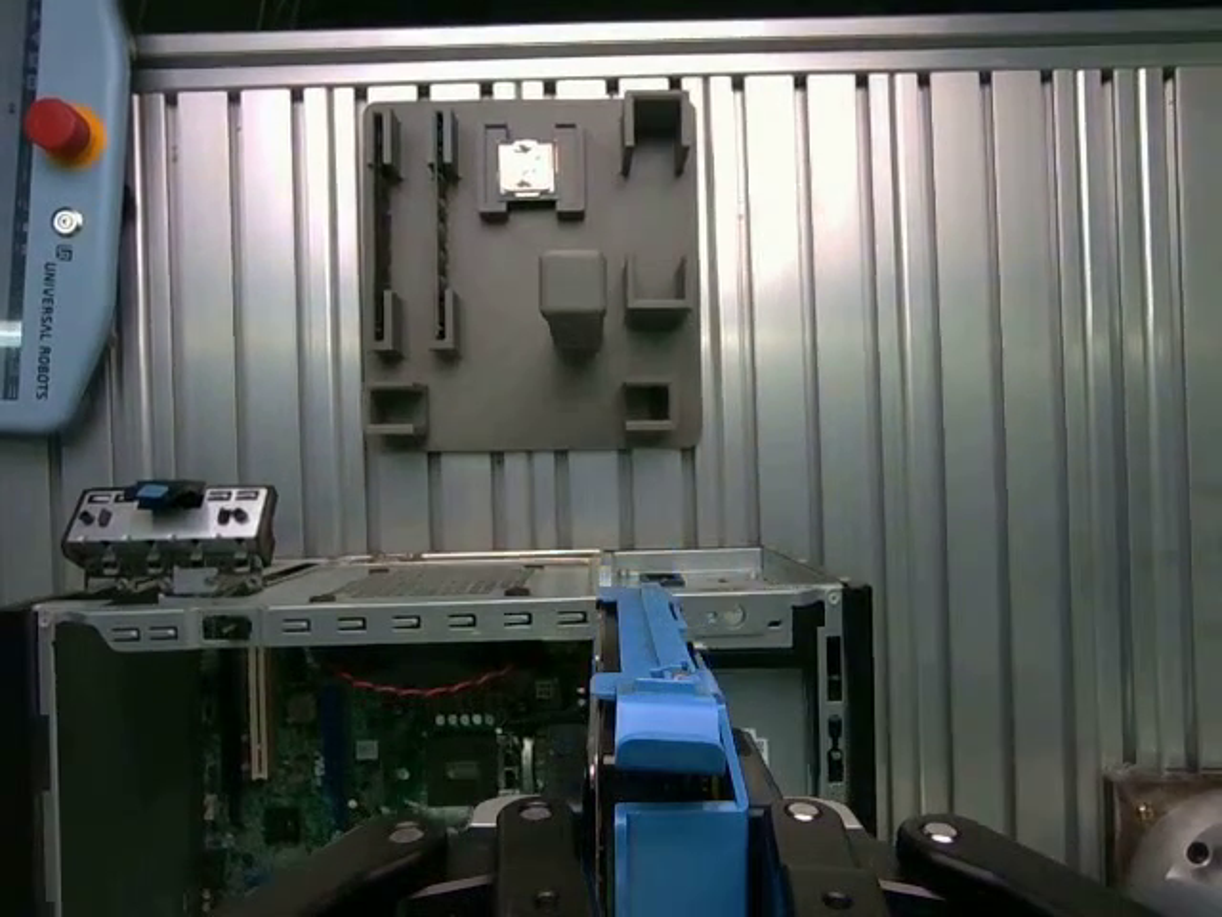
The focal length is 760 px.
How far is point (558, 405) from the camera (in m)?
0.469
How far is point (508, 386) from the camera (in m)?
0.468
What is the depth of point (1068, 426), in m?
0.481
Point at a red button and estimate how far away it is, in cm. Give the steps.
Position in the image: (58, 128)
Edges: (45, 149), (71, 107)
Apparent span = √((71 − 45)² + (149 − 107)²) = 49 px
True span ≈ 2.8 cm
Distance = focal length × true span / apparent span = 760 × 2.8 / 49 = 43.4 cm
